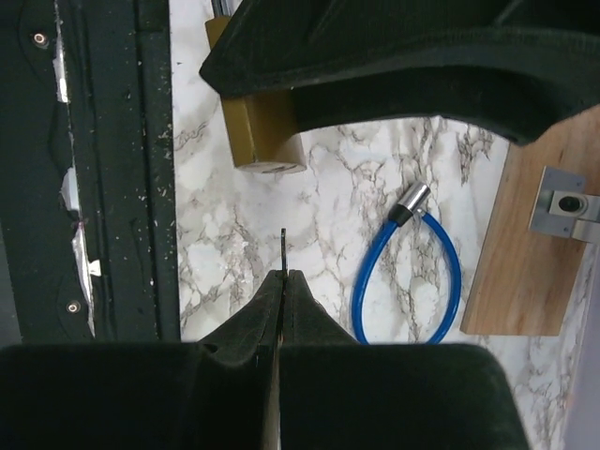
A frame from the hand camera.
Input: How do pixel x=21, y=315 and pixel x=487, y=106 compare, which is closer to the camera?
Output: Pixel x=487, y=106
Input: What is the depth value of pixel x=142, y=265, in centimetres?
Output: Approximately 37.7cm
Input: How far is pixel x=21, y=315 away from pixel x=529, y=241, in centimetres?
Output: Approximately 65.5cm
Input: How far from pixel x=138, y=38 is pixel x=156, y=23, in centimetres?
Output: Approximately 2.2cm
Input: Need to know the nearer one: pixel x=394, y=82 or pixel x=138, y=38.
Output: Pixel x=394, y=82
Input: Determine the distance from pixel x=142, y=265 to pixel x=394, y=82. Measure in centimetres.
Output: Approximately 31.3cm
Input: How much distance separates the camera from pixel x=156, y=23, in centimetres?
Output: Approximately 34.1cm
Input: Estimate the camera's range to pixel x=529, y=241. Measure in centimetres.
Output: Approximately 56.2cm
